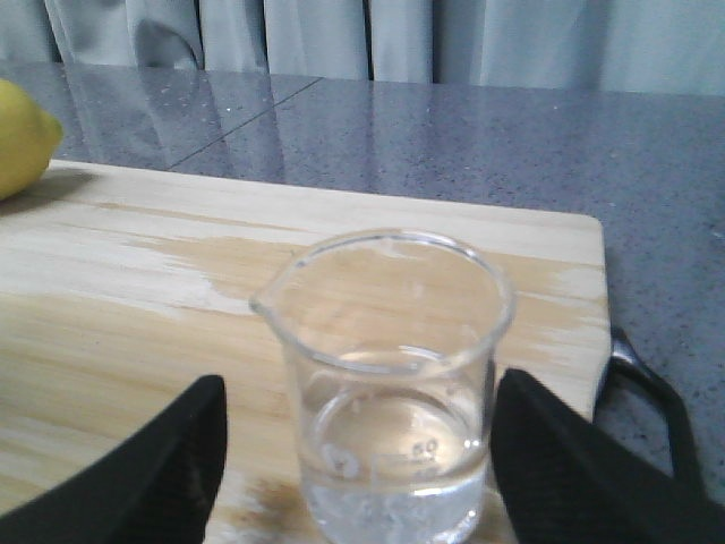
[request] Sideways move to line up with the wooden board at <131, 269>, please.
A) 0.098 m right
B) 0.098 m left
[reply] B
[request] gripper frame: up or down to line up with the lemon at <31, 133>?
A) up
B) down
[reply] A
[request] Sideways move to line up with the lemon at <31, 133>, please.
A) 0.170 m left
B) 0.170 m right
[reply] A
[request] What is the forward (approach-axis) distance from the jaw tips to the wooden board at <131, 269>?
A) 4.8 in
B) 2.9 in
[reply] A
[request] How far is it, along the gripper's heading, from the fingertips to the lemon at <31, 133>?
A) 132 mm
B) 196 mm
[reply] B
